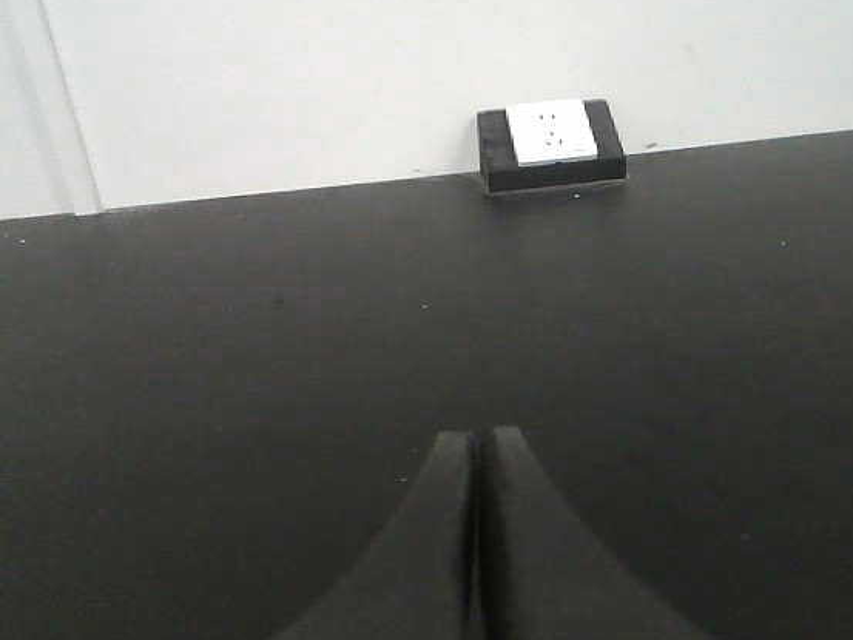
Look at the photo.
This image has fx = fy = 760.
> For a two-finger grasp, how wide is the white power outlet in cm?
approximately 8.5 cm
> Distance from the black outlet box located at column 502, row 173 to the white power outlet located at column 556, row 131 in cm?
approximately 7.9 cm
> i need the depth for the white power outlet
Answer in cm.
approximately 81.2 cm
